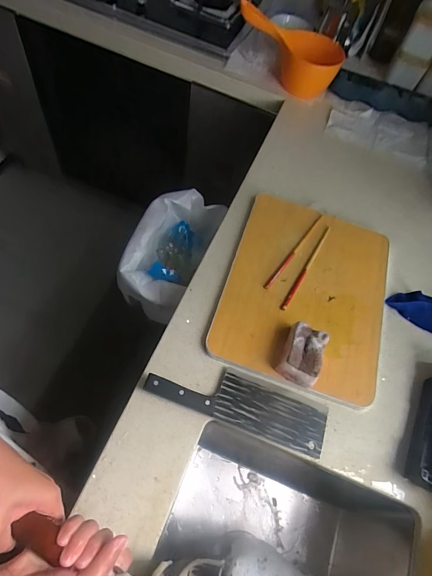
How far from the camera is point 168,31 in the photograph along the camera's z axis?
109.2 centimetres

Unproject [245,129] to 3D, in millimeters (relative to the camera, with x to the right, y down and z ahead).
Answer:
(93, -505, 1168)

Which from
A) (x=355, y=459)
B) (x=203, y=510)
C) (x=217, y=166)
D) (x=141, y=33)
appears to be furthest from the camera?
(x=217, y=166)

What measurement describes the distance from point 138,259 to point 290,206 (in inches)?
13.43

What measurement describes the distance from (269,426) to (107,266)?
136.6cm

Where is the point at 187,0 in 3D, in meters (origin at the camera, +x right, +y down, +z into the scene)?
(-0.095, -0.899, 1.181)

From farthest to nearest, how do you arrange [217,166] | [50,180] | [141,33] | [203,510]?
1. [50,180]
2. [217,166]
3. [141,33]
4. [203,510]

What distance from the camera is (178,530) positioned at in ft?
1.92

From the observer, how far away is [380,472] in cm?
50.6

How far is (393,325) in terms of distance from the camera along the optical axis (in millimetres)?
656

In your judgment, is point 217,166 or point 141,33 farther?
point 217,166

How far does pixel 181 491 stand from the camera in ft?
2.04

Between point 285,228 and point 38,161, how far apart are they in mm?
1365

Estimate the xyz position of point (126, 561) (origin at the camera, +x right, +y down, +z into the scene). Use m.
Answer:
(-0.093, 0.285, 0.315)

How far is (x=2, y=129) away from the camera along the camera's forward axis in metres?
1.48

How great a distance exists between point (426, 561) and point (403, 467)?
0.12 metres

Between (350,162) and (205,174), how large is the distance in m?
0.64

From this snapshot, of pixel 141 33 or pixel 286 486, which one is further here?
pixel 141 33

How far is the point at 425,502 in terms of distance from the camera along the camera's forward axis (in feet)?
1.61

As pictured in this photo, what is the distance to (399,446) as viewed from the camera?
1.742ft

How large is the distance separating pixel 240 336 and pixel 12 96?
4.483 feet

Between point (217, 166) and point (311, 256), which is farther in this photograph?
point (217, 166)

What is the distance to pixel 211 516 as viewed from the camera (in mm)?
613
